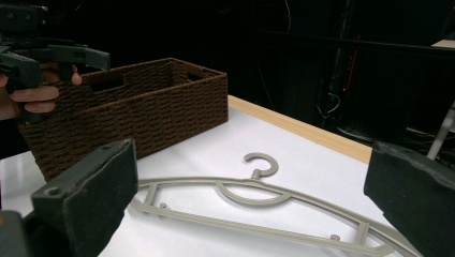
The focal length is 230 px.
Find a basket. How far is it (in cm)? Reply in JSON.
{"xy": [153, 102], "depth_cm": 44.0}
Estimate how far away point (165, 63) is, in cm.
70.1
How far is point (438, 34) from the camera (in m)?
1.09
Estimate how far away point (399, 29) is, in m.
1.20
